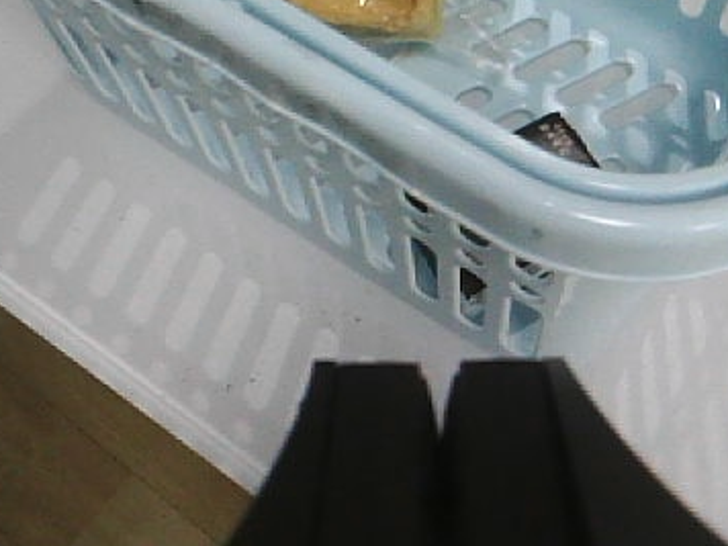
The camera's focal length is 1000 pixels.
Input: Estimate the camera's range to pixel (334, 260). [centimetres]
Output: About 40.7 cm.
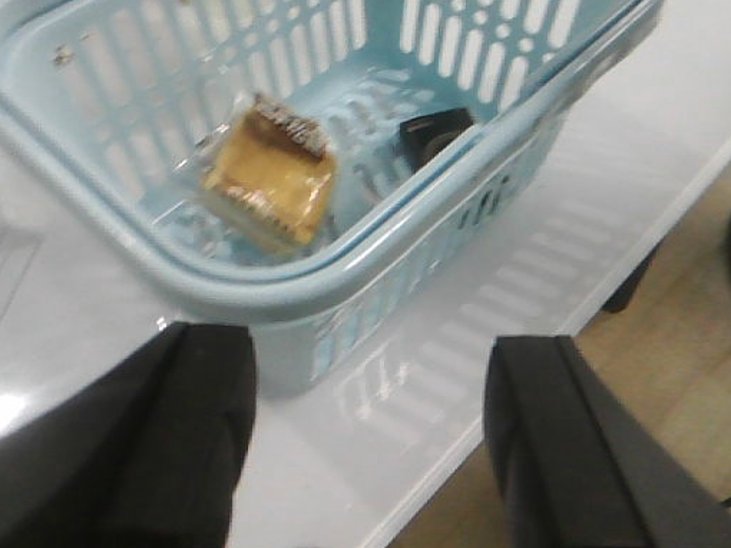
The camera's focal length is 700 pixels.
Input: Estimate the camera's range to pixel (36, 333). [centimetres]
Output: About 44.4 cm.
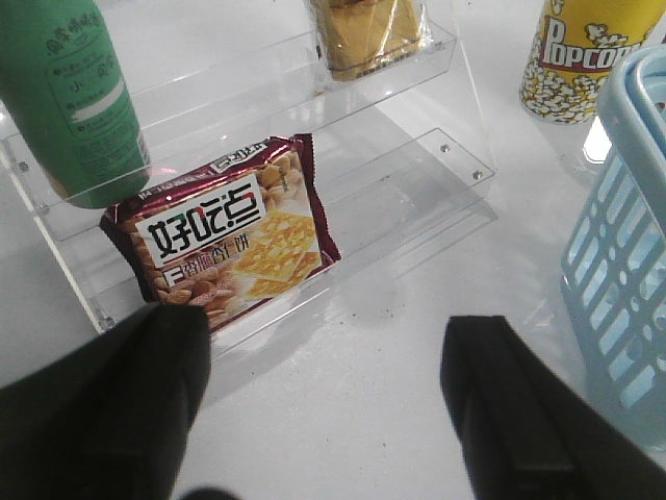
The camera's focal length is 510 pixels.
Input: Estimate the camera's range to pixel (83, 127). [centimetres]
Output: About 29.0 cm.
